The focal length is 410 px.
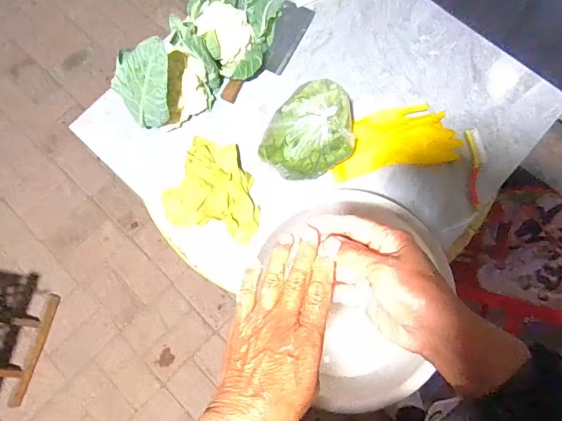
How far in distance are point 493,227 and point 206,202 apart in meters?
0.72

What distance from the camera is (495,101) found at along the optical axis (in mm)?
870

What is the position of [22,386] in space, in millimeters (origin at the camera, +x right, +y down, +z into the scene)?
(-698, 475, 1101)

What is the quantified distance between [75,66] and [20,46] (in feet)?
0.60

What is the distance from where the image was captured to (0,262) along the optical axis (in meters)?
1.19

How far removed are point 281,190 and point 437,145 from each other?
33.8 cm

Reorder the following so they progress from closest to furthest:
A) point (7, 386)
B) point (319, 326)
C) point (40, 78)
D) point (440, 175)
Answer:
point (319, 326) < point (440, 175) < point (7, 386) < point (40, 78)

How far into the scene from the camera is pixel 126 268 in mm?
1197

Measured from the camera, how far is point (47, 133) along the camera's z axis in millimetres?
1282

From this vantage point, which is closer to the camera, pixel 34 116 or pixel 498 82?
pixel 498 82

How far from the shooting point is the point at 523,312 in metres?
0.90

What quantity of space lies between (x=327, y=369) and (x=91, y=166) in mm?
940

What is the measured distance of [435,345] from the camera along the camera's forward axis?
0.977 feet

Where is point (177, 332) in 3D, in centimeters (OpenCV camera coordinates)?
(-28.8, 34.0, 113.5)

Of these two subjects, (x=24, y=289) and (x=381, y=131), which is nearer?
(x=381, y=131)

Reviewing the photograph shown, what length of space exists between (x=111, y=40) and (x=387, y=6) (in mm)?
925

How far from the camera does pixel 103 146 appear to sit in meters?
0.86

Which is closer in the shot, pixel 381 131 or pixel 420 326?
pixel 420 326

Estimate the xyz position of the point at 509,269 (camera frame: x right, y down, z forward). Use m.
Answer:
(0.519, 0.134, 0.928)

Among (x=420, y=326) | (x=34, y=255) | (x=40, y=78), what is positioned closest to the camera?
(x=420, y=326)

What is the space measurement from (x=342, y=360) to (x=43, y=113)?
118.5cm

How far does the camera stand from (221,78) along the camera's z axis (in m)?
0.88

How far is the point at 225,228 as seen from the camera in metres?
0.82
